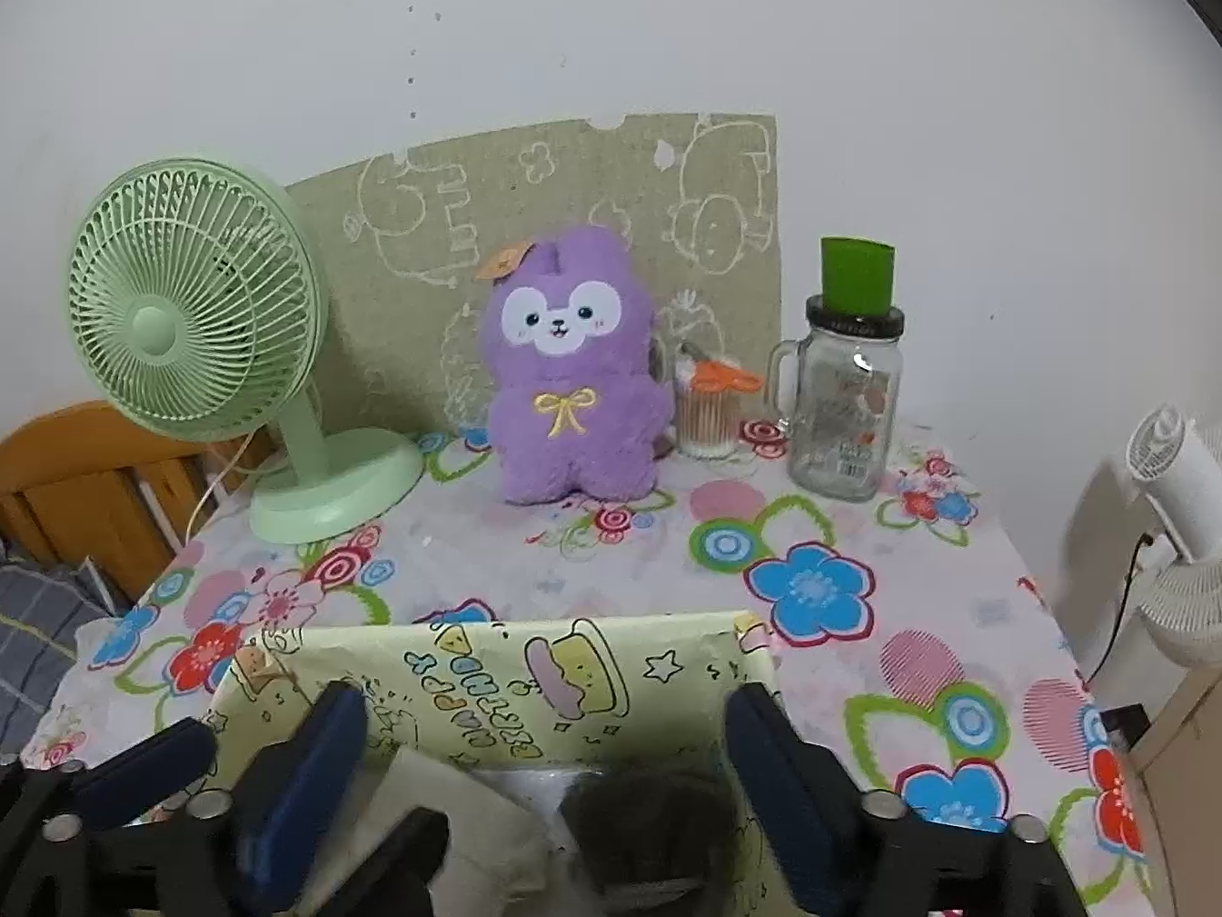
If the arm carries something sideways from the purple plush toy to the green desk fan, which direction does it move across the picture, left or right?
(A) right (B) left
(B) left
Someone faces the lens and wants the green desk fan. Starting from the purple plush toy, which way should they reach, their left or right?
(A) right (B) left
(A) right
